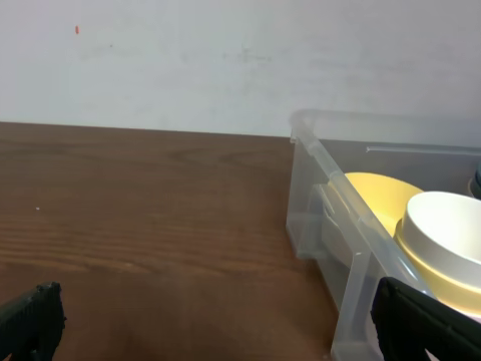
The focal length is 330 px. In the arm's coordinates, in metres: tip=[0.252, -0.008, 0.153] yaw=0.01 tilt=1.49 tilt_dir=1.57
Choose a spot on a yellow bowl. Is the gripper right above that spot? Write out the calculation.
Yellow bowl: at (480, 301)
Spot straight below the gripper: below the picture
Offset right in the picture ≈ 0.158 m
Offset up in the picture ≈ 0.055 m
Picture right, in the arm's axes = (cos(yaw), sin(yaw)) = (cos(0.01), sin(0.01)) = (1.000, 0.010)
Picture up, in the arm's axes = (-sin(yaw), cos(yaw)) = (-0.010, 1.000)
Move = offset right × picture right + offset up × picture up = 0.158 × (1.000, 0.010) + 0.055 × (-0.010, 1.000) = (0.157, 0.057) m
Goal = tip + move = (0.252, -0.008) + (0.157, 0.057) = (0.409, 0.049) m
Length of the move = √(0.157² + 0.057²) = 0.167 m
Lined up (within 0.02 m)? 0.167 ≥ 0.02, so no
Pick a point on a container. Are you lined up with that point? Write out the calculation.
Container: at (428, 151)
Spot straight below the gripper: below the picture
Offset right in the picture ≈ 0.262 m
Offset up in the picture ≈ 0.278 m
Picture right, in the arm's axes = (cos(yaw), sin(yaw)) = (cos(0.01), sin(0.01)) = (1.000, 0.010)
Picture up, in the arm's axes = (-sin(yaw), cos(yaw)) = (-0.010, 1.000)
Move = offset right × picture right + offset up × picture up = 0.262 × (1.000, 0.010) + 0.278 × (-0.010, 1.000) = (0.259, 0.281) m
Goal = tip + move = (0.252, -0.008) + (0.259, 0.281) = (0.511, 0.273) m
Length of the move = √(0.259² + 0.281²) = 0.382 m
Lined up (within 0.02 m)? 0.382 ≥ 0.02, so no
